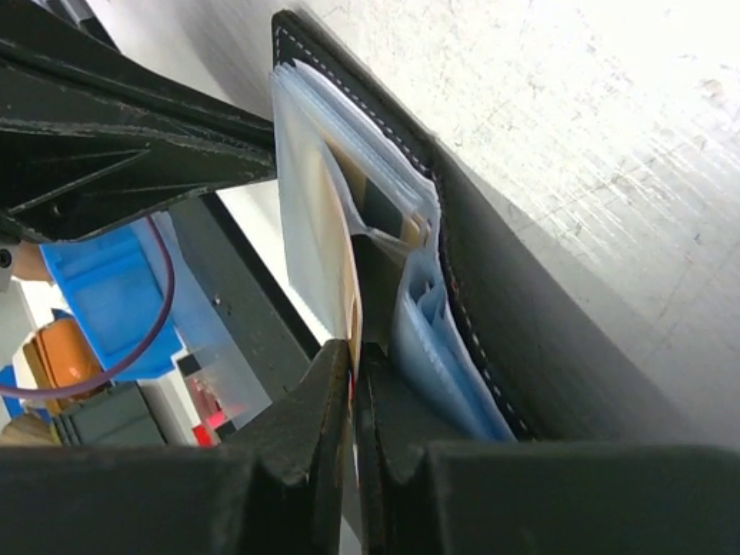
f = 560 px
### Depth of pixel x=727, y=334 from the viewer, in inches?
It's about 2.9 inches away.

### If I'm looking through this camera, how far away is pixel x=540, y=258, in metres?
Depth: 0.099 metres.

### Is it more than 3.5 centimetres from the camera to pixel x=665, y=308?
Yep.

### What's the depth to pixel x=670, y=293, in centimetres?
Pixel x=670, y=293 sits about 7.9 centimetres away.

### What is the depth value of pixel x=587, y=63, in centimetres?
I'd estimate 7.4 centimetres.

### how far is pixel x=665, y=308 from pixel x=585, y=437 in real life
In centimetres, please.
My estimate is 4.0 centimetres.

